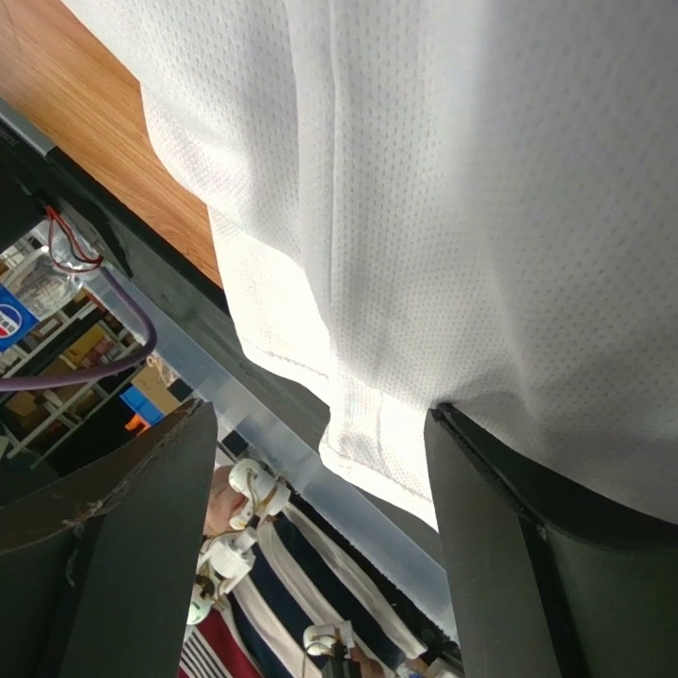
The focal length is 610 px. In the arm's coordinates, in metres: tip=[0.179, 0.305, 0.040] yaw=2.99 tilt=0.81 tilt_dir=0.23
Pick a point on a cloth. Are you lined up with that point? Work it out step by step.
Cloth: pixel (568, 203)
Spot straight below the gripper: (393, 331)
Gap right in the image ≈ 0.023 m
Gap up in the image ≈ 0.077 m
Image right, in the arm's axes = (cos(yaw), sin(yaw)) = (cos(2.99), sin(2.99)) = (-0.989, 0.151)
Image up, in the arm's axes = (-sin(yaw), cos(yaw)) = (-0.151, -0.989)
Move = gap right × image right + gap up × image up = 0.023 × (-0.989, 0.151) + 0.077 × (-0.151, -0.989) = (-0.034, -0.073) m
Goal = tip + move = (0.179, 0.305) + (-0.034, -0.073) = (0.145, 0.232) m
Length of the move = √((-0.034)² + (-0.073)²) = 0.081 m
Lined up (within 0.02 m)? 0.081 ≥ 0.02, so no
